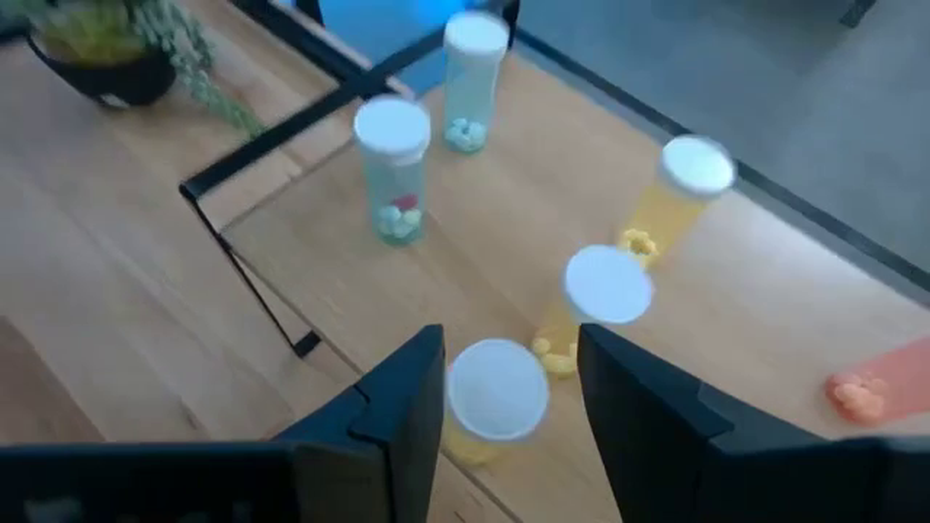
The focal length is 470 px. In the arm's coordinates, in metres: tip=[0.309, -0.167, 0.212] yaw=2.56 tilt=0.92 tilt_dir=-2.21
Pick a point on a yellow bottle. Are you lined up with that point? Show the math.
Yellow bottle: at (497, 392)
Where the gripper would land if lowered straight down: (509, 368)
Offset right in the image ≈ -0.004 m
Offset up in the image ≈ -0.007 m
Image right, in the arm's axes = (cos(yaw), sin(yaw)) = (cos(2.56), sin(2.56)) = (-0.836, 0.549)
Image up, in the arm's axes = (-sin(yaw), cos(yaw)) = (-0.549, -0.836)
Move = offset right * image right + offset up * image up = -0.004 * (-0.836, 0.549) + (-0.007) * (-0.549, -0.836) = (0.007, 0.004) m
Target = tip + move = (0.309, -0.167) + (0.007, 0.004) = (0.316, -0.163) m
Distance to move = sqrt(0.007^2 + 0.004^2) = 0.008 m
Lined up (within 0.02 m)? 0.008 < 0.02, so yes
